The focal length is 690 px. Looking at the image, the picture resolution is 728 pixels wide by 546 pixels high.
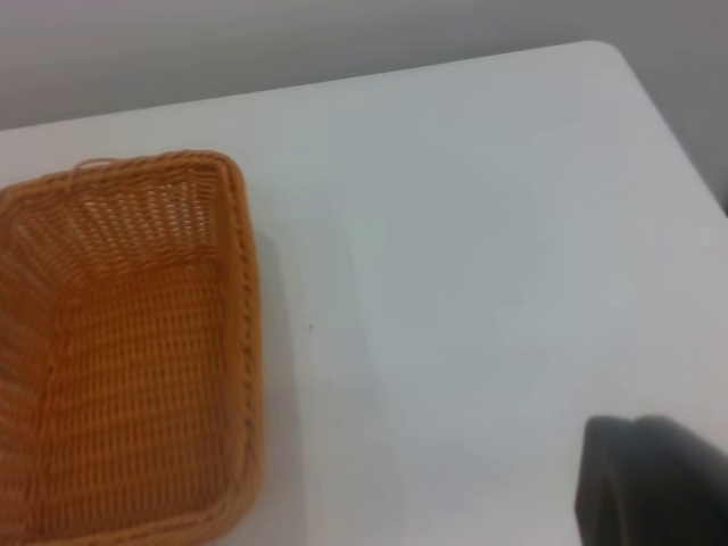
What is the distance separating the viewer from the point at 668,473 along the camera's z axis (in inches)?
4.05

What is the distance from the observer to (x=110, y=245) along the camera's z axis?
516 millimetres

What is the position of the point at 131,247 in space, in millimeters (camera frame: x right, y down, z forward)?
(-169, -23, 520)

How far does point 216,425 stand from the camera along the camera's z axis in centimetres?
44.6

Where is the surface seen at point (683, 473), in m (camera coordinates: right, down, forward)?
(0.048, 0.029, 0.104)

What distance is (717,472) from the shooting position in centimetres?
10.3

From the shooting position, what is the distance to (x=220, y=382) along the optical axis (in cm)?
46.6

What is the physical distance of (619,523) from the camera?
0.342ft

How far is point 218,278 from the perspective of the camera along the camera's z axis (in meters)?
0.52

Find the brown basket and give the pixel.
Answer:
[125,354]

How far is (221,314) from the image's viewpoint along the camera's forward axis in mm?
498
